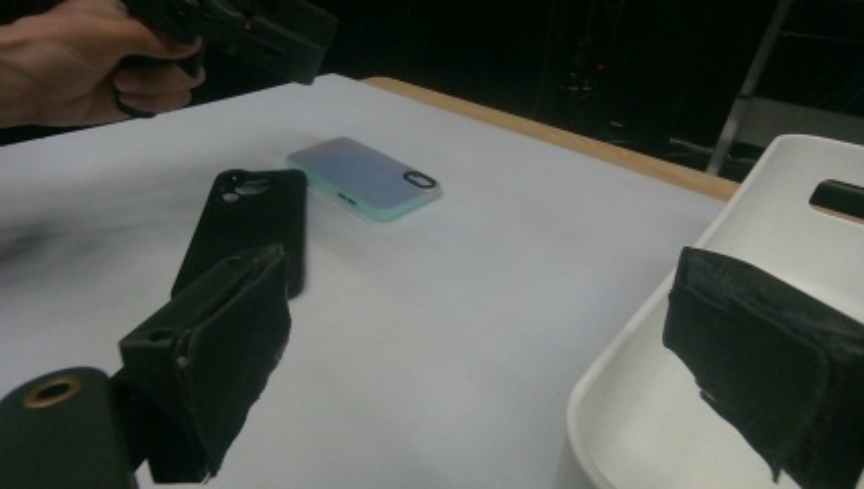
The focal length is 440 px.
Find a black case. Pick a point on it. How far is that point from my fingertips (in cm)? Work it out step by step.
Where the fingertips would meet: at (466, 269), depth ≈ 11.2 cm
Black case: at (247, 225), depth ≈ 32.2 cm
Forward = object depth − fingertip depth = 32.2 − 11.2 = 21.0 cm
Right of the fingertips ≈ -14.2 cm
Down from the fingertips ≈ -2.0 cm
Total distance = √(forward² + right² + down²) = √(21.0² + (-14.2)² + (-2.0)²) = 25.4 cm
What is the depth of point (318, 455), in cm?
19.4
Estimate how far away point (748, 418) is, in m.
0.07
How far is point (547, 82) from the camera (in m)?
1.55
